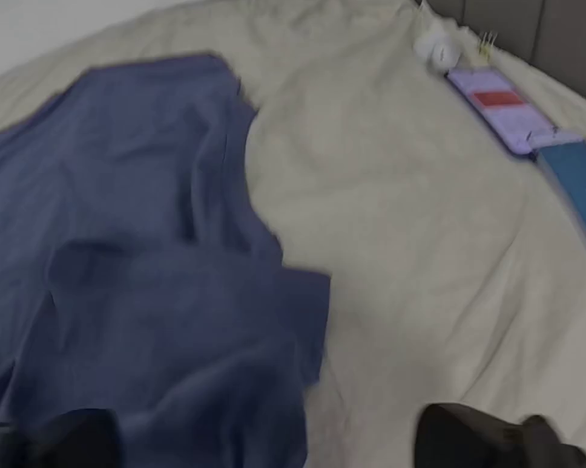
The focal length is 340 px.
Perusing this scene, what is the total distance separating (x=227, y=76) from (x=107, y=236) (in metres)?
0.244

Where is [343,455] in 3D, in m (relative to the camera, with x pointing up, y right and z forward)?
(-0.104, 0.025, 0.140)

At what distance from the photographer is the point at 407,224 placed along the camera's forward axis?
225 mm

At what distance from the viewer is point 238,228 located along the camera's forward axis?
0.221m

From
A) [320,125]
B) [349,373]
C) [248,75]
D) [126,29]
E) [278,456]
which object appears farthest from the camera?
[126,29]

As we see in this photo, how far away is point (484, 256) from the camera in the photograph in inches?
8.03

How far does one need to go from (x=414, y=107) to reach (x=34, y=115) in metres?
0.473

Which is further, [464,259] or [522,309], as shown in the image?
[464,259]

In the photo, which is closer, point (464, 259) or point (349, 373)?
point (349, 373)

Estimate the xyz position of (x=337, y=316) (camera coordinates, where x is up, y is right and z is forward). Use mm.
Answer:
(-46, 25, 186)

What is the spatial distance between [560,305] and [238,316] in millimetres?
199

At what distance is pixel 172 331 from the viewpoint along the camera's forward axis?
0.169 meters

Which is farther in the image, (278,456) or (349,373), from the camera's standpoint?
(349,373)

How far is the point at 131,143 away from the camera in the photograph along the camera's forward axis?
29.5 centimetres

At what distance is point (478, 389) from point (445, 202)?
0.134 meters

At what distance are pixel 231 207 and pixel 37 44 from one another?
114.3 centimetres

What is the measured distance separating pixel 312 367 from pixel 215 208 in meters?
0.124

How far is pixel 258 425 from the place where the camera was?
14.2cm

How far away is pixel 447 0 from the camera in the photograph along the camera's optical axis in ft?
1.472

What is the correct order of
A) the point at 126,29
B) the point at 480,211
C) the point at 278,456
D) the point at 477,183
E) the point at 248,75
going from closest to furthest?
the point at 278,456 → the point at 480,211 → the point at 477,183 → the point at 248,75 → the point at 126,29

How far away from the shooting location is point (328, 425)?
0.491 feet

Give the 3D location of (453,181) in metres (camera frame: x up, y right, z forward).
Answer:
(0.042, 0.126, 0.251)

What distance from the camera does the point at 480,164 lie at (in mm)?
264
